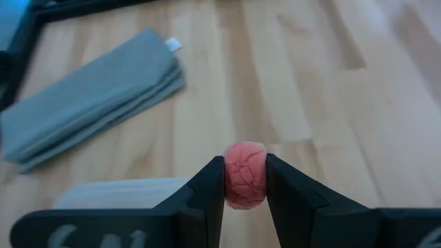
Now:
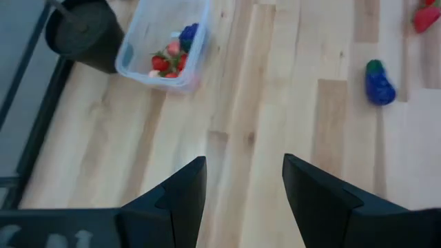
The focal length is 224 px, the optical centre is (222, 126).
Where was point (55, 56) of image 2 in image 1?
out of view
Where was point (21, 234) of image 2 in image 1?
on the gripper
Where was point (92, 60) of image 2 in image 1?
out of view
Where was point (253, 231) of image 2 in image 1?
out of view
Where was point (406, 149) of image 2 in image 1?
out of view
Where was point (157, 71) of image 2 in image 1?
out of view
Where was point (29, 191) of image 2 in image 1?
out of view
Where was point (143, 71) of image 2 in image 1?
out of view
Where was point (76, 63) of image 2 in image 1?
out of view
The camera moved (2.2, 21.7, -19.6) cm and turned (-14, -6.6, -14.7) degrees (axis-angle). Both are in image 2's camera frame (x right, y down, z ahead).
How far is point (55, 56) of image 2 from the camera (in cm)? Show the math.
In image 1: out of view, so can't triangulate
Depth by eye ≈ 47.7 cm
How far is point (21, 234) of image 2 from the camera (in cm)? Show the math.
In image 1: it moves with the camera, so can't triangulate
Depth by eye ≈ 3.6 cm
